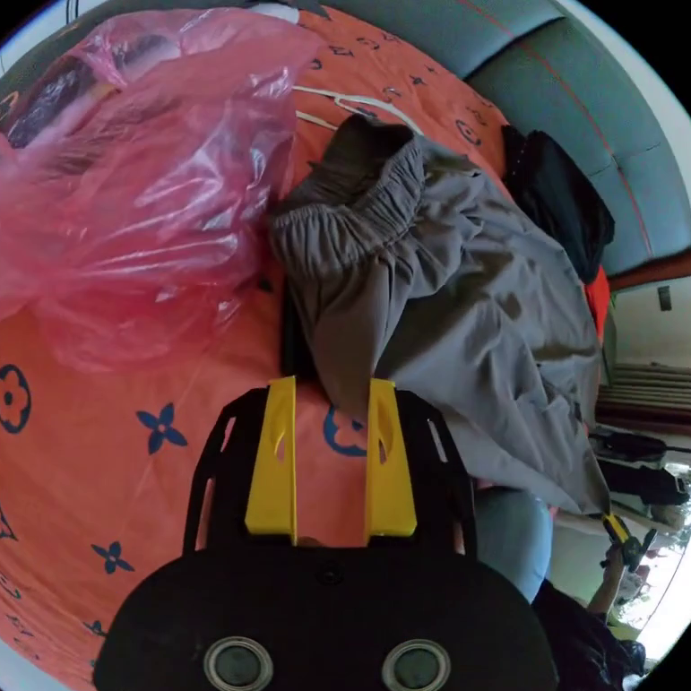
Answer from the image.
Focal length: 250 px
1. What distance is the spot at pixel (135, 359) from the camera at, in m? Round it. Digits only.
0.16
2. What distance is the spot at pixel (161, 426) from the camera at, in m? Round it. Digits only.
0.16
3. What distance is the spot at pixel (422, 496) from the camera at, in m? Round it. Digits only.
0.06
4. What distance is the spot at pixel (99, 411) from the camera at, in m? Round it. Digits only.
0.14
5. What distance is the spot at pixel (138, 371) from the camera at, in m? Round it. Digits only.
0.16
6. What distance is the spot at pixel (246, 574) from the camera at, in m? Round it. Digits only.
0.04
